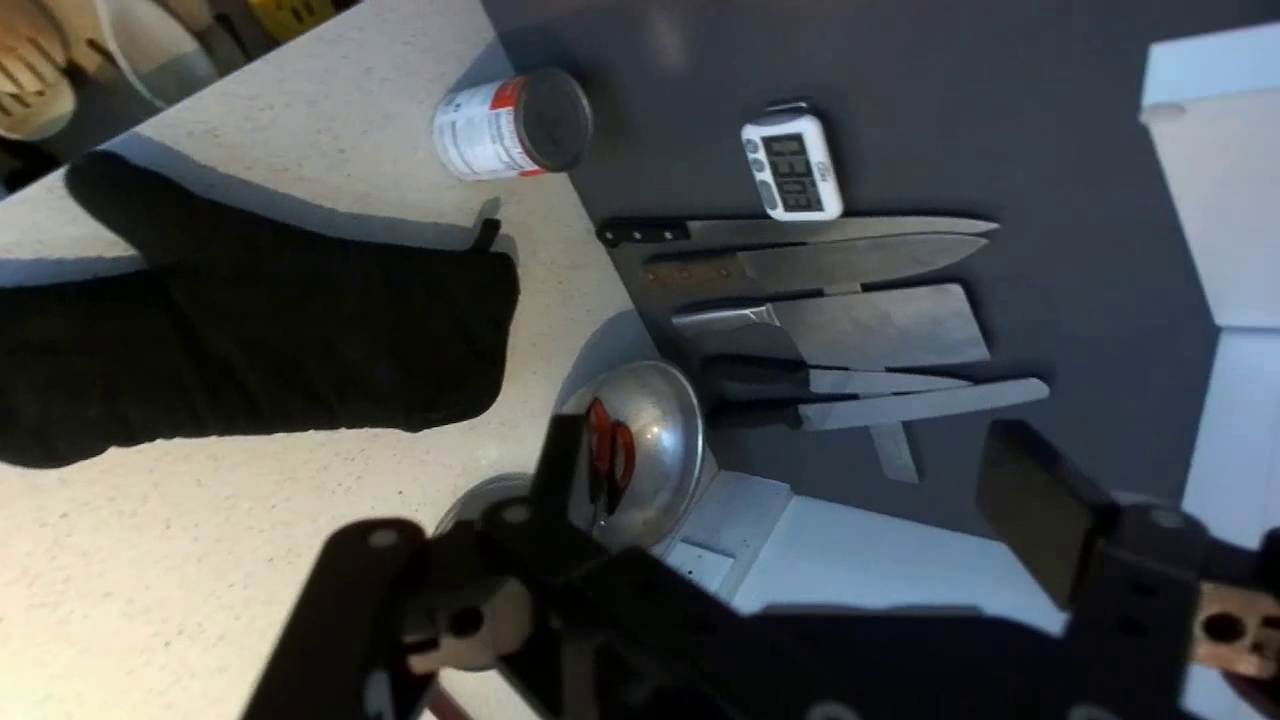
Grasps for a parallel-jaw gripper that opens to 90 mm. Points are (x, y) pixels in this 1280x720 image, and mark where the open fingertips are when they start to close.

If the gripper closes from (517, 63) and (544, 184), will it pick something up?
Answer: Yes

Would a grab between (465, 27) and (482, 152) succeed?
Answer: No

